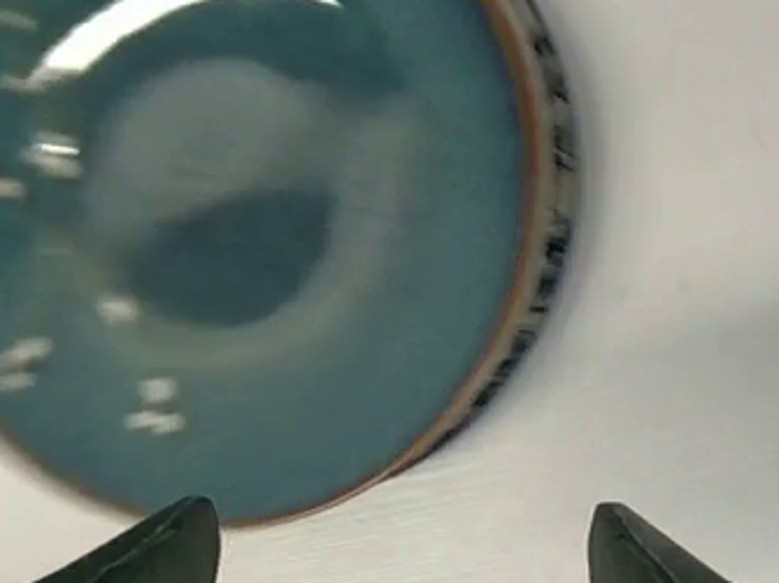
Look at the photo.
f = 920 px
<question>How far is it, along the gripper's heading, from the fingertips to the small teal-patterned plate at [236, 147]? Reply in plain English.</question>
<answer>Depth-wise, along the approach, the small teal-patterned plate at [236, 147] lies in front of the fingers by 18.9 centimeters.</answer>
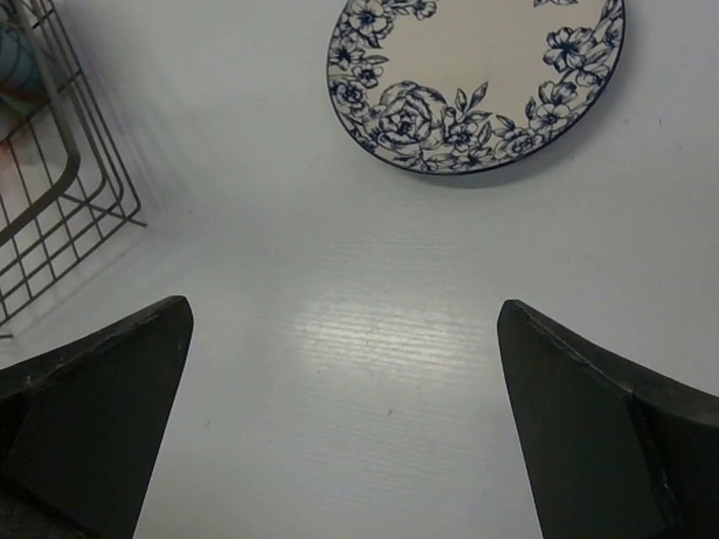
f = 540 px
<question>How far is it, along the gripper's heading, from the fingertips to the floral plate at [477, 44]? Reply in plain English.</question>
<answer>Depth-wise, along the approach, the floral plate at [477, 44] lies in front of the fingers by 29.4 centimeters.</answer>
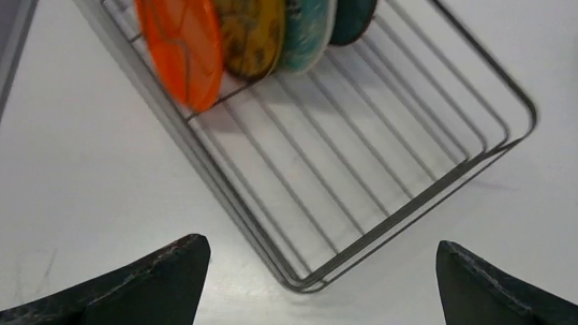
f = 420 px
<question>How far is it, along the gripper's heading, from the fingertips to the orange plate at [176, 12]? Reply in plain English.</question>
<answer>Depth-wise, along the approach, the orange plate at [176, 12] lies in front of the fingers by 26.8 centimeters.</answer>
